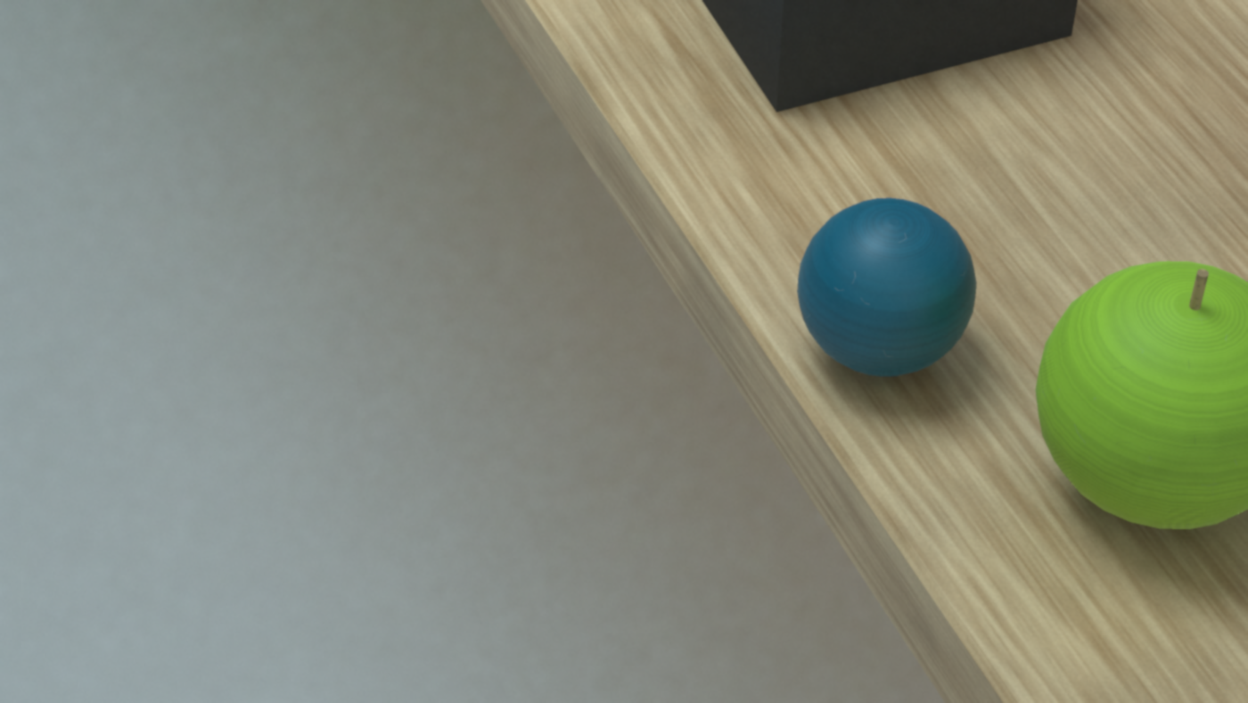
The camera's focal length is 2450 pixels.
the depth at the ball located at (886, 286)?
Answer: 22.3 inches
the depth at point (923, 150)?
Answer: 25.8 inches
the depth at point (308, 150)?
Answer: 62.3 inches
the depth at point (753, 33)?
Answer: 26.2 inches
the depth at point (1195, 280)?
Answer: 20.8 inches
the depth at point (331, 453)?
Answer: 55.2 inches
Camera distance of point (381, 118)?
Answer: 63.1 inches
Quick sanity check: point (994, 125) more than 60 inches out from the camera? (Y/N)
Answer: N
